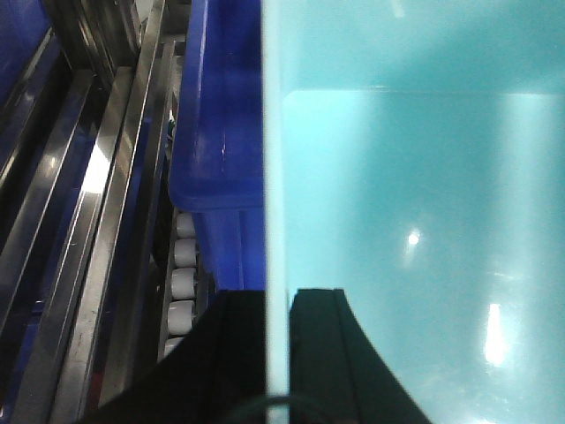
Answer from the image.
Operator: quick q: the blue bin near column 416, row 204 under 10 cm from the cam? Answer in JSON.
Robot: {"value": false}
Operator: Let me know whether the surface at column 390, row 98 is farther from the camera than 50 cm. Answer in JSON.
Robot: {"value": false}
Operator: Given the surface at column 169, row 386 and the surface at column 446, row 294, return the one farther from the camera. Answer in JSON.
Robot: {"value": "surface at column 446, row 294"}
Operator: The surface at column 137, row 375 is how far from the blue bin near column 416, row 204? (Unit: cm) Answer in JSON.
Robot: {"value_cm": 33.0}
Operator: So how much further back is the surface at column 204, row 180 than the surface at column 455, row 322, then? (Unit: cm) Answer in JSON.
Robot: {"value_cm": 9.3}
